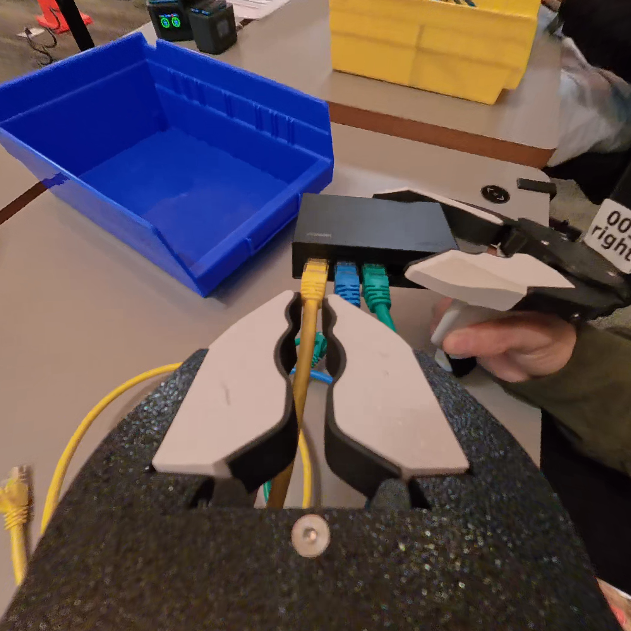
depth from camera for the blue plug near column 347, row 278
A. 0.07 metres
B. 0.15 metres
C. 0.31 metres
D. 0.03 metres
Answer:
B. 0.15 metres
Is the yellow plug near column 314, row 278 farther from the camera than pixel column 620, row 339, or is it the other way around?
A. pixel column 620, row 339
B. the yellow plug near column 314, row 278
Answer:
A. pixel column 620, row 339
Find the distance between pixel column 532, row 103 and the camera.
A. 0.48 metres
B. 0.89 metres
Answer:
A. 0.48 metres
